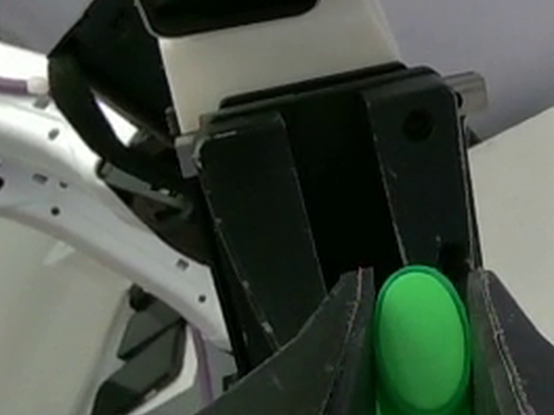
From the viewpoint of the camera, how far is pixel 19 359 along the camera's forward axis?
1130mm

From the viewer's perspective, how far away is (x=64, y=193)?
1.733 feet

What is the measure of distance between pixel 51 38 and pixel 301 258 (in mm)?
723

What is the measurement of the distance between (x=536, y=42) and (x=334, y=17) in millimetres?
576

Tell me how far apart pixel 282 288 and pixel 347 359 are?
96mm

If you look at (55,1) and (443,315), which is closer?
(443,315)

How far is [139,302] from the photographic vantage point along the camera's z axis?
99.4 cm

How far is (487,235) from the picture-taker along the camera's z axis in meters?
0.693

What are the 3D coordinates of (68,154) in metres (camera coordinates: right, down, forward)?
(-0.093, -0.025, 0.400)

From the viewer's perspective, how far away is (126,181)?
35.7 cm

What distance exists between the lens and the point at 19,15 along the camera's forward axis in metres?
0.845

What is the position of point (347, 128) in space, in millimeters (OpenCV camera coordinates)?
(17, -19, 199)

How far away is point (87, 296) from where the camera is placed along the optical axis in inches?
44.39

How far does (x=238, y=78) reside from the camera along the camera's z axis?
208 mm

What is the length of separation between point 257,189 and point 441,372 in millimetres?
81

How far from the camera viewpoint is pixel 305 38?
0.664 feet

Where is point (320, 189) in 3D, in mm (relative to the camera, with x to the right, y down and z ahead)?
(11, -4, 203)

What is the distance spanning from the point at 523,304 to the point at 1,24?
0.572 metres

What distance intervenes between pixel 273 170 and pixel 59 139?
0.234 meters
